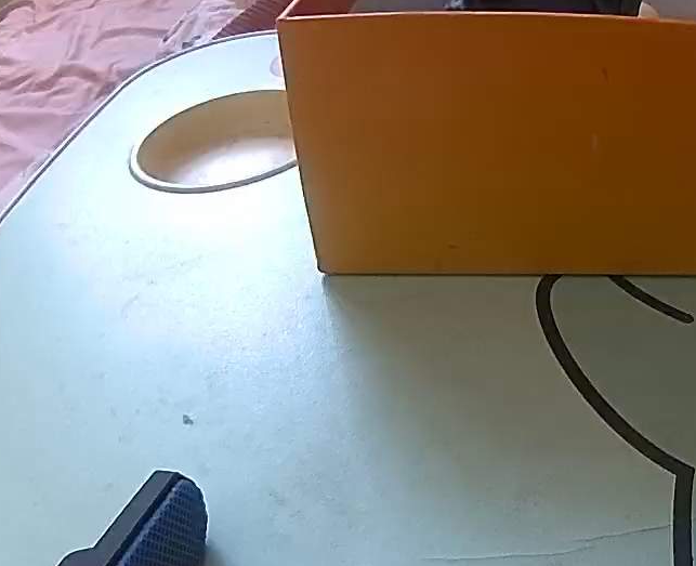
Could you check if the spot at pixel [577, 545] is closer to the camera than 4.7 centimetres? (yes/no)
No
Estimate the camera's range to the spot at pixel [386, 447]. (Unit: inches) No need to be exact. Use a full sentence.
The spot at pixel [386, 447] is at a depth of 5 inches.
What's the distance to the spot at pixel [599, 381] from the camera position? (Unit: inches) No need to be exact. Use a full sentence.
Seen from the camera, the spot at pixel [599, 381] lies at a depth of 5 inches.
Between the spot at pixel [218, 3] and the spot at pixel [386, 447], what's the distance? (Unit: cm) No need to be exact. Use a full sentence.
The distance from the spot at pixel [218, 3] to the spot at pixel [386, 447] is 71 centimetres.
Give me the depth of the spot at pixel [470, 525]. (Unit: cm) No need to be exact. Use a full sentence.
Relative to the camera, the spot at pixel [470, 525] sits at a depth of 11 centimetres.
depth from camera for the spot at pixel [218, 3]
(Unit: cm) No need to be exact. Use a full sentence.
From the viewpoint of this photo, the spot at pixel [218, 3] is 72 centimetres away.
